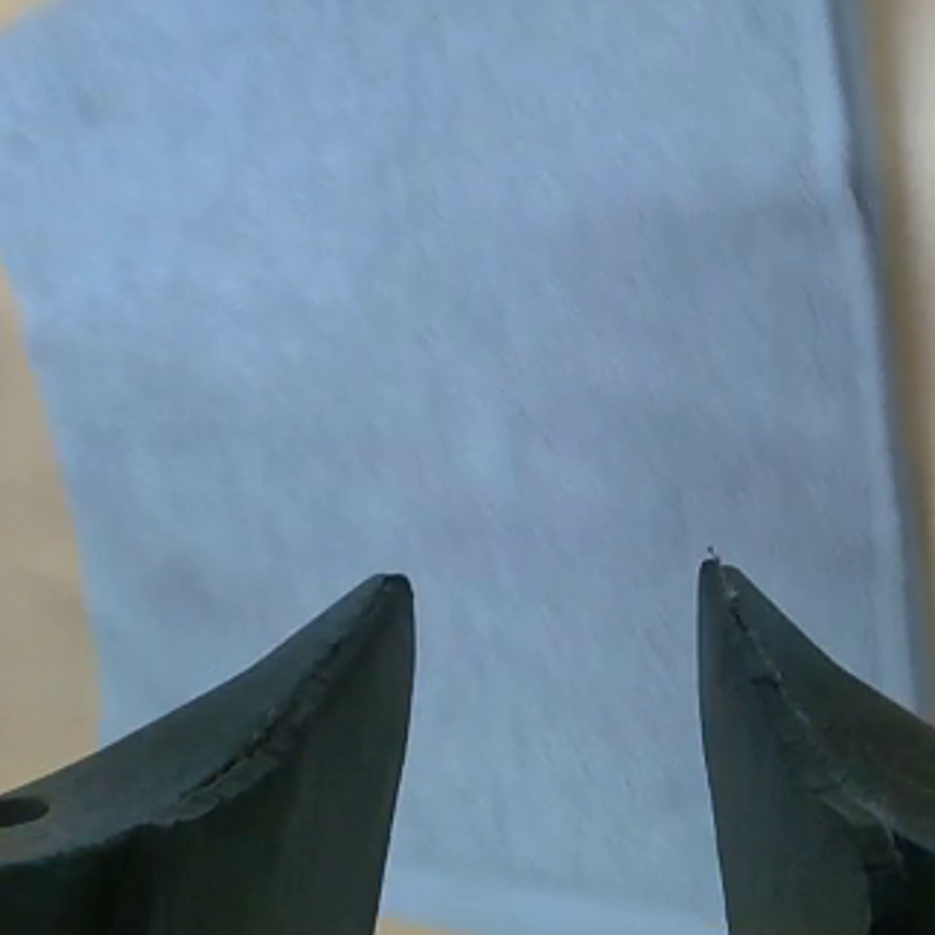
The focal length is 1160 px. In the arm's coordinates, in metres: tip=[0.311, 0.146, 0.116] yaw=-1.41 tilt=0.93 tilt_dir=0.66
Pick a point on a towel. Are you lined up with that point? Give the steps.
Towel: pixel (429, 199)
Spot straight below the gripper: (814, 510)
Error right in the picture: about -0.090 m
Error up in the picture: about 0.065 m
Picture right, in the arm's axes = (cos(yaw), sin(yaw)) = (cos(-1.41), sin(-1.41)) = (0.160, -0.987)
Picture up, in the arm's axes = (-sin(yaw), cos(yaw)) = (0.987, 0.160)
Move = error right * picture right + error up * picture up = -0.090 * (0.160, -0.987) + 0.065 * (0.987, 0.160) = (0.050, 0.099) m
New position = tip + move = (0.311, 0.146) + (0.050, 0.099) = (0.361, 0.245) m
Distance to move = sqrt(0.050^2 + 0.099^2) = 0.111 m
Lined up (within 0.02 m)? 0.111 >= 0.02, so no
